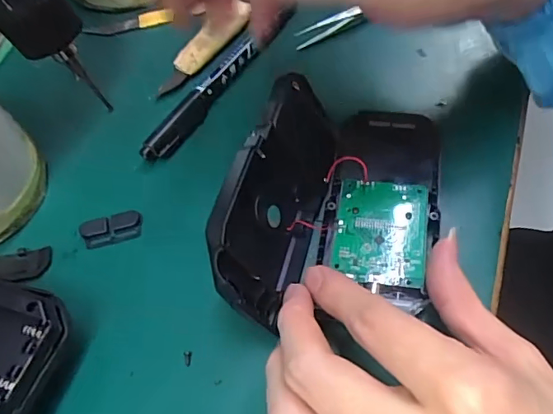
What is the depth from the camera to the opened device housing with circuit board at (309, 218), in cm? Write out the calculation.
Opposite edges: (276, 79), (276, 334)
Actual span across the view ~ 11.8 cm
Apparent span = 334 - 79 = 255 px
Focal length ~ 490 px
Depth = focal length * actual span / apparent span = 490 * 11.8 / 255 = 22.7 cm
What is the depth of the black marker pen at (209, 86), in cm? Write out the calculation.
Opposite edges: (290, 6), (146, 161)
Actual span across the view ~ 12.2 cm
Apparent span = sqrt((290 - 146)**2 + (161 - 6)**2) = 212 px
Depth = focal length * actual span / apparent span = 490 * 12.2 / 212 = 28.2 cm
